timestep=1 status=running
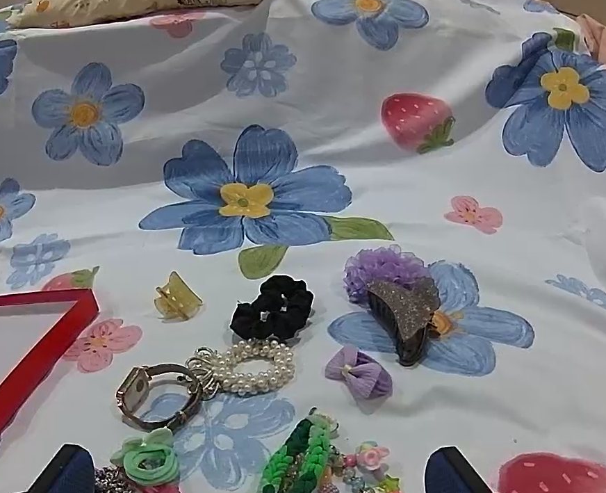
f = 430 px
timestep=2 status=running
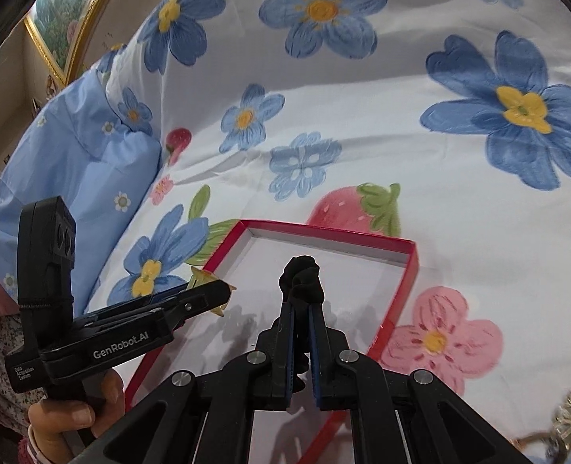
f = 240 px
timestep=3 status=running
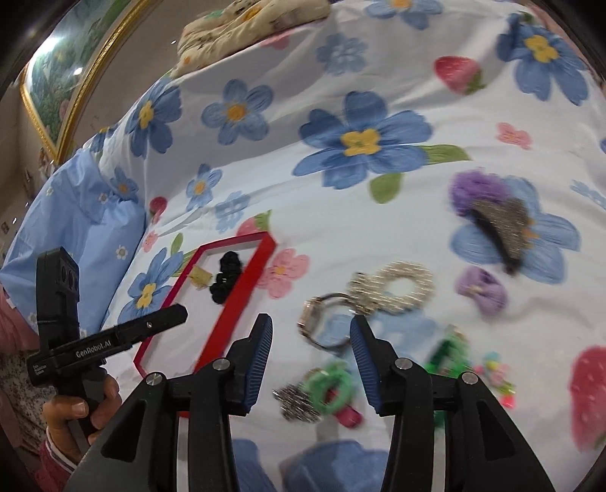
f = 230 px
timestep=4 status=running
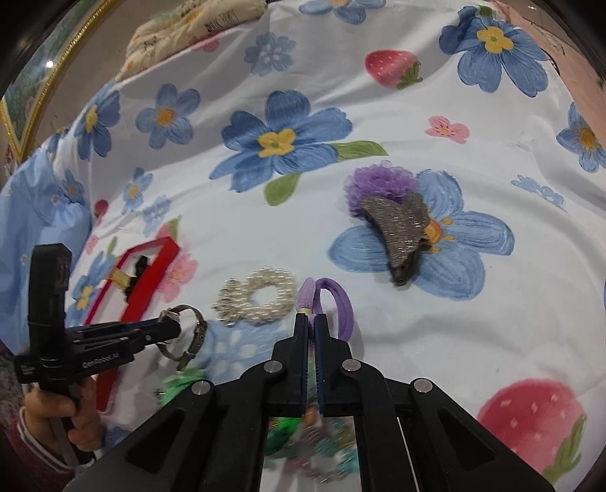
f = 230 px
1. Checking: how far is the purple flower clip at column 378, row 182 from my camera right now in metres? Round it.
0.22
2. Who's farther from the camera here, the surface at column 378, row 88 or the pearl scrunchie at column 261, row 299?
surface at column 378, row 88
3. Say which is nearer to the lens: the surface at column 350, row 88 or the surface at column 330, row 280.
surface at column 330, row 280
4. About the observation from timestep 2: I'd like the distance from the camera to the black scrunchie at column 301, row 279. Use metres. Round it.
0.14
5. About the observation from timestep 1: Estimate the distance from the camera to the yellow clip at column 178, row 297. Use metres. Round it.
0.38
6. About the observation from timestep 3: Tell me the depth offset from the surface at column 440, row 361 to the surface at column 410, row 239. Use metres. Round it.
0.10
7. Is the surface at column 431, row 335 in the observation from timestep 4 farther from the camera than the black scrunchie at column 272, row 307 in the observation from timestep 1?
No.
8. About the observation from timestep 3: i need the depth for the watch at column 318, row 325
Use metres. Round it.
0.23
